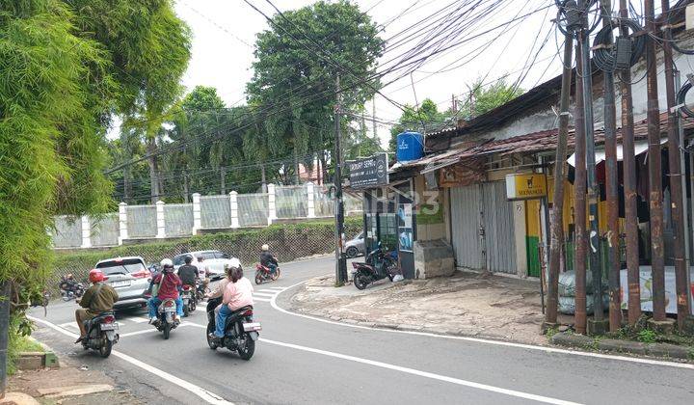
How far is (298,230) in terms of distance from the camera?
33.2 m

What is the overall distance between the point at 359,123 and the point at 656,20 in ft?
93.4

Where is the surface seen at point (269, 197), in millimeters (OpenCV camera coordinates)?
(-4829, -330, 35062)

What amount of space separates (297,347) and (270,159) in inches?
1171

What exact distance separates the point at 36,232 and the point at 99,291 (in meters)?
4.34

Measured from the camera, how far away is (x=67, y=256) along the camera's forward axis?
1137 inches

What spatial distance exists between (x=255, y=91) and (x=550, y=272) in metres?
28.2

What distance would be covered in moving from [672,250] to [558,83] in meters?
5.03

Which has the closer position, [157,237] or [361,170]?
[361,170]

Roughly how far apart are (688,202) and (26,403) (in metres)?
10.7

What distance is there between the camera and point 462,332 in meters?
9.83

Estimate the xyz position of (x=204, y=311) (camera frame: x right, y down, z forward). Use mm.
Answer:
(-3748, 2884, 14852)

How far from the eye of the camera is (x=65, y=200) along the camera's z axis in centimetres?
661

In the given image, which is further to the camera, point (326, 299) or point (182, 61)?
point (326, 299)

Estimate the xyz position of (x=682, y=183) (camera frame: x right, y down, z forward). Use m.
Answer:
(5.28, -0.30, 8.86)

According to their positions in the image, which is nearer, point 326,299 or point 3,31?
point 3,31

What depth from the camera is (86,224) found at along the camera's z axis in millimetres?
34500

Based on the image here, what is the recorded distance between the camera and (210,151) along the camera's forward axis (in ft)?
128

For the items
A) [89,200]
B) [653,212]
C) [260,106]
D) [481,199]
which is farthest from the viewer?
[260,106]

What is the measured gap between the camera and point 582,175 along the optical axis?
8594 millimetres

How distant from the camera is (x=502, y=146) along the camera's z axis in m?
12.5

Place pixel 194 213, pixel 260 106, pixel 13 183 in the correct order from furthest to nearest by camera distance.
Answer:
pixel 194 213 → pixel 260 106 → pixel 13 183

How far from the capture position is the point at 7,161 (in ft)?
16.4
